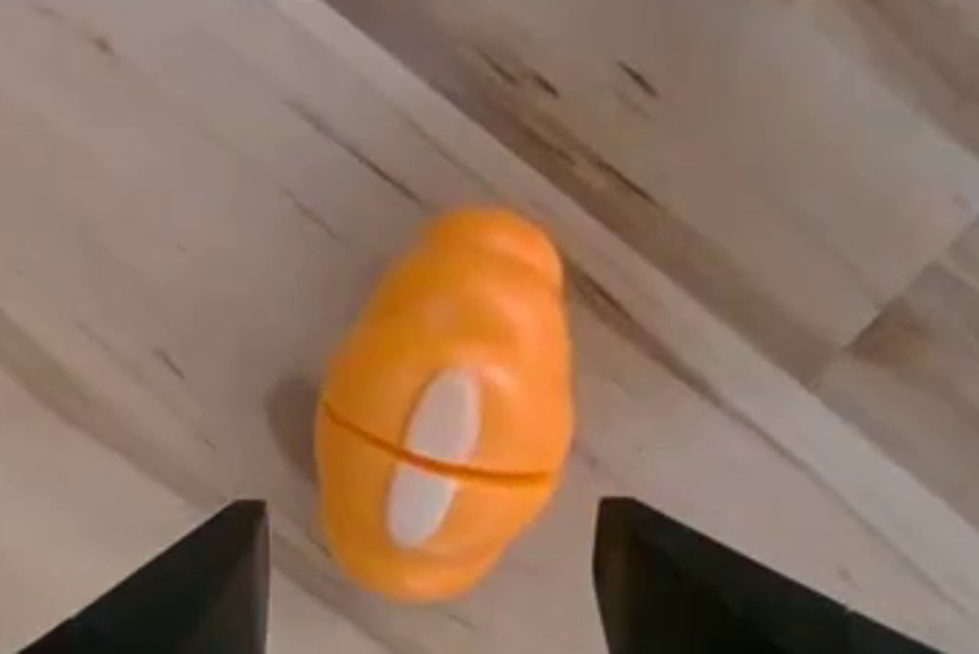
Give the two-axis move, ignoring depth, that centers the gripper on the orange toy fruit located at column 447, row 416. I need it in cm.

0.3 cm to the right / 0.1 cm up

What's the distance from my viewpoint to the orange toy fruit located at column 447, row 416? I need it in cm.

14.1 cm

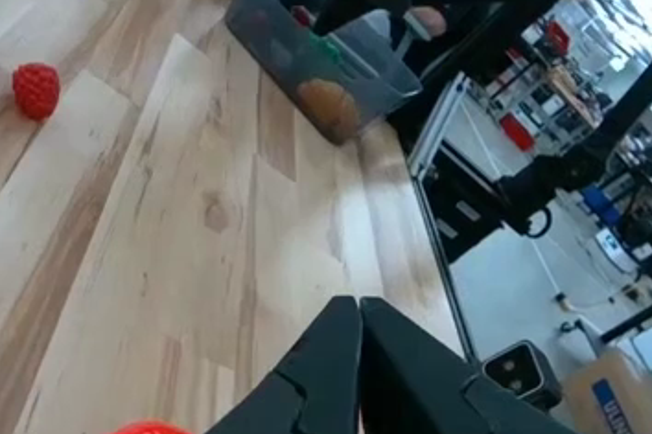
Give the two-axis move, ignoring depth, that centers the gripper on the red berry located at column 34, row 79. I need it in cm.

15.2 cm to the left / 2.1 cm up

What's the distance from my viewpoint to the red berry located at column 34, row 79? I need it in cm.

30.0 cm

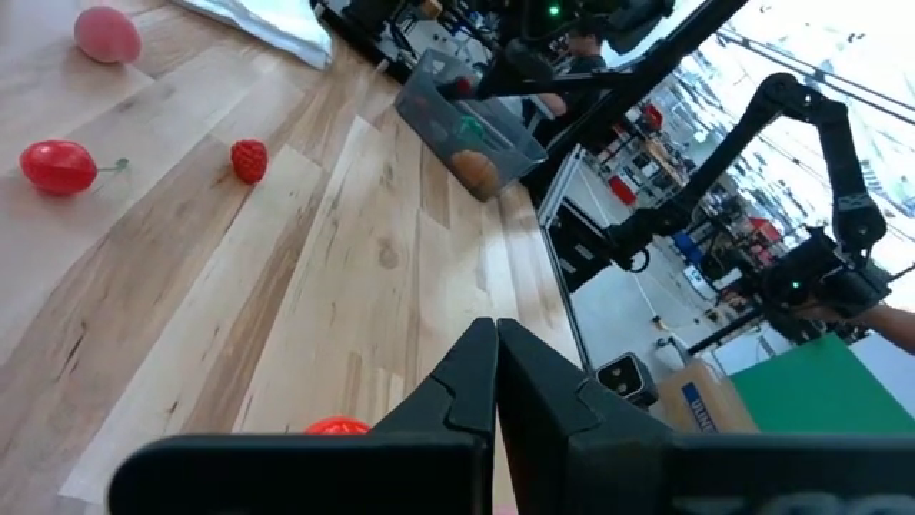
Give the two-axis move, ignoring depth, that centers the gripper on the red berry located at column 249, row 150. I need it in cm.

15.0 cm to the left / 2.0 cm up

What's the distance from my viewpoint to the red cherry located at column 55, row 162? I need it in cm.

20.1 cm

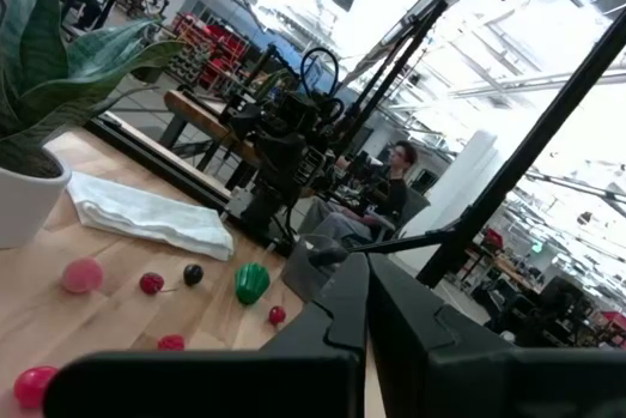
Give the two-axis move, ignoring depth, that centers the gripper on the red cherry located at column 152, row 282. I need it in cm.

21.4 cm to the left / 16.8 cm down

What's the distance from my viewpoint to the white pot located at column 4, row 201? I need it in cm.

32.2 cm

